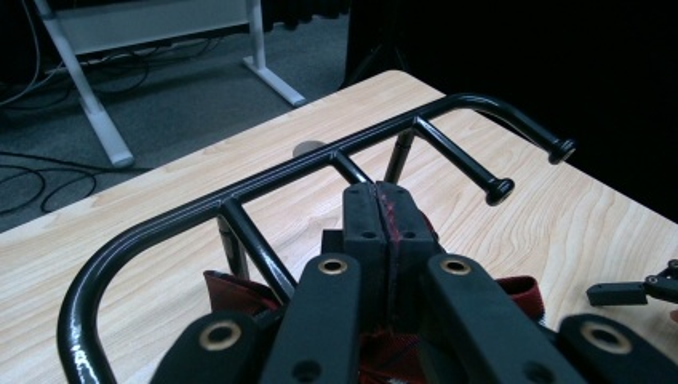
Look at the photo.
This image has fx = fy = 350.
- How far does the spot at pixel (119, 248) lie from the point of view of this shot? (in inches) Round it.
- Looks like 4 in.
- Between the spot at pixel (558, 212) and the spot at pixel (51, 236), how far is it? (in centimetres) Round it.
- I'd say 51 cm.
